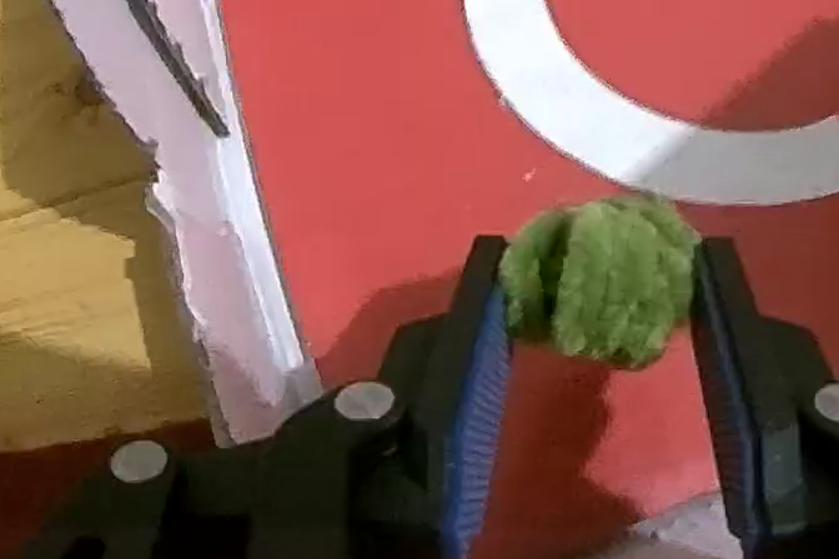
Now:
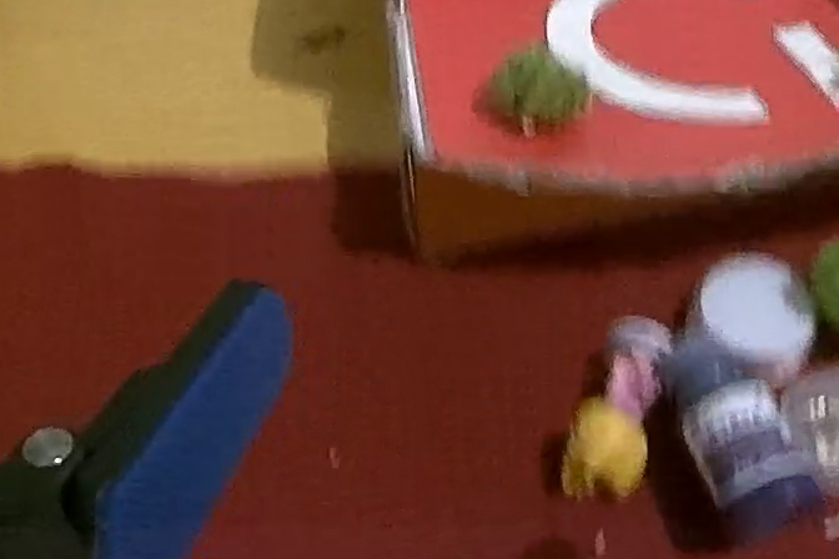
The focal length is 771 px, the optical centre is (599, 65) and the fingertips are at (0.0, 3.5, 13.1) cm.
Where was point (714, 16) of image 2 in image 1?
out of view
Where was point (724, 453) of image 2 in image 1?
out of view
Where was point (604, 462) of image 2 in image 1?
out of view
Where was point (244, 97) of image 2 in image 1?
[9, 238]
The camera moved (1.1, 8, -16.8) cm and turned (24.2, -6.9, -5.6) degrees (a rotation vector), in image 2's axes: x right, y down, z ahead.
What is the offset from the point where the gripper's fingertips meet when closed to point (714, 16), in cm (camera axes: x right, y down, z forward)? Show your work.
Same point in image 1: out of view, so can't triangulate
Estimated depth ~ 37.1 cm
Right of the camera = (x - centre x) * depth / focal length = (714 - 599) * 37.1 / 771 = 5.5 cm
Down from the camera = (y - centre y) * depth / focal length = (16 - 65) * 37.1 / 771 = -2.4 cm
Offset = (right, down, depth) - fingertips = (5.5, -2.4, 37.1) - (0.0, 3.5, 13.1) = (5.5, -5.9, 24.0) cm
If I closed now, would that point be between the fingertips? no
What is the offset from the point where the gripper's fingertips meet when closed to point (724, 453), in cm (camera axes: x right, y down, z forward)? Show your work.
Same point in image 1: out of view, so can't triangulate
Estimated depth ~ 16.5 cm
Right of the camera ~ 3.0 cm
Down from the camera ~ 9.2 cm
Offset = (right, down, depth) - fingertips = (3.0, 9.2, 16.5) - (0.0, 3.5, 13.1) = (3.0, 5.7, 3.4) cm
If I closed now, would that point be between the fingertips? no
